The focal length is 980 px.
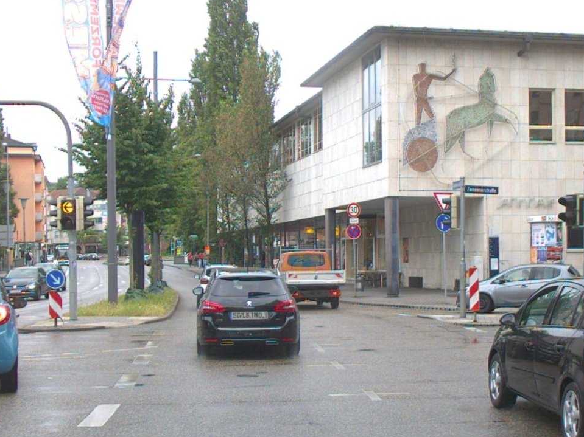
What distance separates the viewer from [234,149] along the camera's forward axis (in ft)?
211

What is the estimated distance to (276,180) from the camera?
6291 cm

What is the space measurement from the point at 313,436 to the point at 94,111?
21.4 meters

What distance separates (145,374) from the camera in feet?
47.0

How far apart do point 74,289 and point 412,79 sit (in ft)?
60.4

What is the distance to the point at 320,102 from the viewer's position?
54499 millimetres

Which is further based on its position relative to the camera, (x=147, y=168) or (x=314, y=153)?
(x=314, y=153)

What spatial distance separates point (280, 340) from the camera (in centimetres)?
1572

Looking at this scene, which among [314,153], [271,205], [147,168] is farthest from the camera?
[271,205]

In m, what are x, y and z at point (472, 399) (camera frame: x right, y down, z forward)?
(2.12, 2.03, 11.41)

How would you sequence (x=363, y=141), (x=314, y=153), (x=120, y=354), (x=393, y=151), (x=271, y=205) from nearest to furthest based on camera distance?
(x=120, y=354) < (x=393, y=151) < (x=363, y=141) < (x=314, y=153) < (x=271, y=205)

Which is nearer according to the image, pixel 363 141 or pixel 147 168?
pixel 147 168

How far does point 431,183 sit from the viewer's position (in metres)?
39.1

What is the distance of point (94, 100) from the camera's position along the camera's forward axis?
2924cm

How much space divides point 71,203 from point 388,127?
16.7m

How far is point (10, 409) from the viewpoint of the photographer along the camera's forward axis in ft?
35.9

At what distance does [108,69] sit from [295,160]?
33140 mm

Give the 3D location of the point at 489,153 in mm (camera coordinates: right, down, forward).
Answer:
(7918, -2502, 39593)

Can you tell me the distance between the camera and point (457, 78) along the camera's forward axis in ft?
130

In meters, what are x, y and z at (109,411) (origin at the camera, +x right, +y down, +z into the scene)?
(-2.00, 2.02, 10.72)

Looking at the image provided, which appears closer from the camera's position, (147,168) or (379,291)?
(147,168)

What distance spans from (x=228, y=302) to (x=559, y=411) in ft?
25.0

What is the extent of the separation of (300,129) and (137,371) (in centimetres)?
4668
